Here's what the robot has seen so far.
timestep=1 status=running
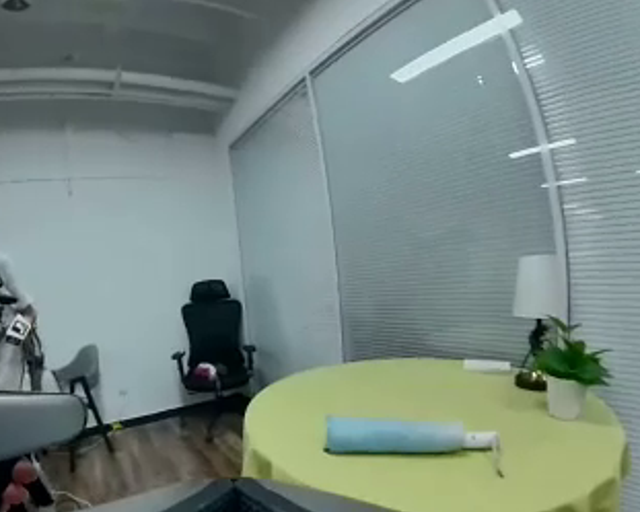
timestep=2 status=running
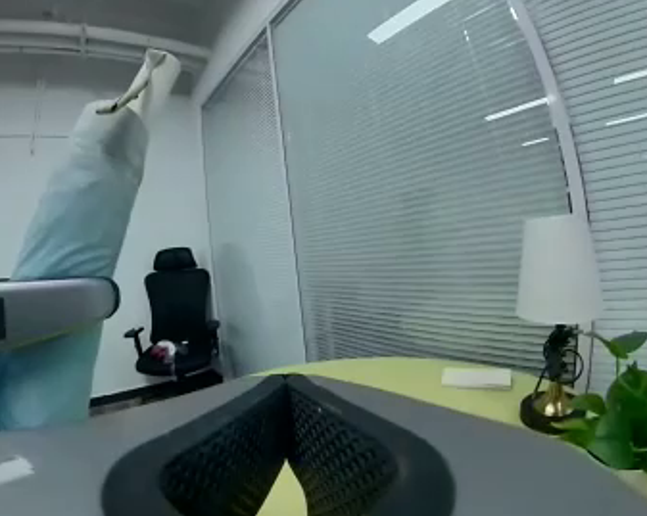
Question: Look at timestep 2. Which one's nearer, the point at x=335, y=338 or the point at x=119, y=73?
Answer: The point at x=335, y=338.

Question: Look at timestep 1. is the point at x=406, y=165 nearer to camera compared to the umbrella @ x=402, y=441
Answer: No.

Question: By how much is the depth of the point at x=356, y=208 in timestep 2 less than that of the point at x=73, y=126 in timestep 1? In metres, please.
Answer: 0.98 m.

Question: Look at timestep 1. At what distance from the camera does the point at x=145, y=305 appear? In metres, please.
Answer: Around 2.21 m.

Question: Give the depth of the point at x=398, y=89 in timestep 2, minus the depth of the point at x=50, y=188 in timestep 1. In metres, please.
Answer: -1.02 m.

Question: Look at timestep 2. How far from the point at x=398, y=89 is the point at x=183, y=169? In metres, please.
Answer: Around 1.91 m.

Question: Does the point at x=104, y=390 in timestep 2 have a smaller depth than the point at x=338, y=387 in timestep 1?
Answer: No.

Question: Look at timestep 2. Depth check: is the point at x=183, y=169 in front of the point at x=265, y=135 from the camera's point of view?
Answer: No.

